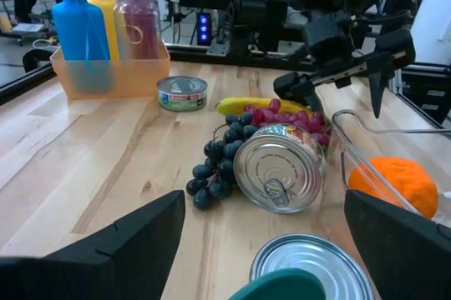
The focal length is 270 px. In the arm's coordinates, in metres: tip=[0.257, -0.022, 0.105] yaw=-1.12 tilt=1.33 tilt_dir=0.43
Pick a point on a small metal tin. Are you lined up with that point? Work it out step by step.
Small metal tin: at (301, 251)
Where the gripper would land if lowered straight down: below the picture
Gap right in the picture: about 0.043 m
Gap up in the picture: about 0.047 m
Picture right, in the arm's axes = (cos(yaw), sin(yaw)) = (cos(-1.12), sin(-1.12)) = (0.436, -0.900)
Picture up, in the arm's axes = (-sin(yaw), cos(yaw)) = (0.900, 0.436)
Move = gap right * picture right + gap up * picture up = 0.043 * (0.436, -0.900) + 0.047 * (0.900, 0.436) = (0.061, -0.018) m
Target = tip + move = (0.257, -0.022) + (0.061, -0.018) = (0.318, -0.040) m
Length of the move = sqrt(0.061^2 + (-0.018)^2) = 0.064 m
Lined up (within 0.02 m)? 0.064 >= 0.02, so no
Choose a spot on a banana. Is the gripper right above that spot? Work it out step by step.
Banana: at (231, 105)
Where the gripper would land if lowered straight down: below the picture
Gap right in the picture: about -0.019 m
Gap up in the picture: about 0.324 m
Picture right, in the arm's axes = (cos(yaw), sin(yaw)) = (cos(-1.12), sin(-1.12)) = (0.436, -0.900)
Picture up, in the arm's axes = (-sin(yaw), cos(yaw)) = (0.900, 0.436)
Move = gap right * picture right + gap up * picture up = -0.019 * (0.436, -0.900) + 0.324 * (0.900, 0.436) = (0.283, 0.158) m
Target = tip + move = (0.257, -0.022) + (0.283, 0.158) = (0.540, 0.136) m
Length of the move = sqrt(0.283^2 + 0.158^2) = 0.324 m
Lined up (within 0.02 m)? 0.324 >= 0.02, so no
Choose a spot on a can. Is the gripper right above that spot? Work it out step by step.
Can: at (181, 88)
Where the gripper would land if lowered straight down: below the picture
Gap right in the picture: about -0.105 m
Gap up in the picture: about 0.355 m
Picture right, in the arm's axes = (cos(yaw), sin(yaw)) = (cos(-1.12), sin(-1.12)) = (0.436, -0.900)
Picture up, in the arm's axes = (-sin(yaw), cos(yaw)) = (0.900, 0.436)
Move = gap right * picture right + gap up * picture up = -0.105 * (0.436, -0.900) + 0.355 * (0.900, 0.436) = (0.274, 0.249) m
Target = tip + move = (0.257, -0.022) + (0.274, 0.249) = (0.531, 0.227) m
Length of the move = sqrt(0.274^2 + 0.249^2) = 0.370 m
Lined up (within 0.02 m)? 0.370 >= 0.02, so no
